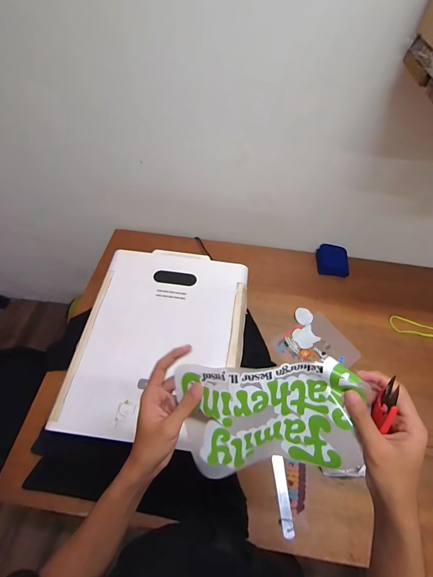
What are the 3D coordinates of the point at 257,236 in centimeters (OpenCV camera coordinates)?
(16.8, -21.4, 122.8)

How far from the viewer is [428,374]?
904 mm

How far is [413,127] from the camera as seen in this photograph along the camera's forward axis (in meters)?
0.81

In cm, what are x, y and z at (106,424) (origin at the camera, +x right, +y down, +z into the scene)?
(-23.9, 29.5, 64.6)

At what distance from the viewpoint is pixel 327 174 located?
1.01 metres

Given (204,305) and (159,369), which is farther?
(204,305)

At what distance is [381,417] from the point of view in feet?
1.10

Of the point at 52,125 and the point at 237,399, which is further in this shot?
the point at 52,125

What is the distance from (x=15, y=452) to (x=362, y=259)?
1.22 meters

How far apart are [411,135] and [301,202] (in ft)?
1.22

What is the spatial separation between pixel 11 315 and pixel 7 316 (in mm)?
17

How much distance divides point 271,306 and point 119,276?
0.50m

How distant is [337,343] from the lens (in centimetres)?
93.9

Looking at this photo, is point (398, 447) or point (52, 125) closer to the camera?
point (398, 447)

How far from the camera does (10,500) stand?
695 millimetres

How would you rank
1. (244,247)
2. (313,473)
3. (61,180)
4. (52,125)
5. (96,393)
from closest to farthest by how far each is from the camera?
1. (96,393)
2. (313,473)
3. (244,247)
4. (52,125)
5. (61,180)

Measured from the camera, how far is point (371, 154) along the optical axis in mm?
915

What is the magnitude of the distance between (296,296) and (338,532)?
63.8 centimetres

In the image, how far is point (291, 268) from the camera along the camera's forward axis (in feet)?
3.70

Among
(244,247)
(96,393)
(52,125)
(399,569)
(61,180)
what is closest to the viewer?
(399,569)

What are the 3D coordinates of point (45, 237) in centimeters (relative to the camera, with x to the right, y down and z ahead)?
(-99.9, -29.9, 174.0)

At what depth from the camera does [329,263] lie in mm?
1102

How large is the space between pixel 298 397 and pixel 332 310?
2.297 ft
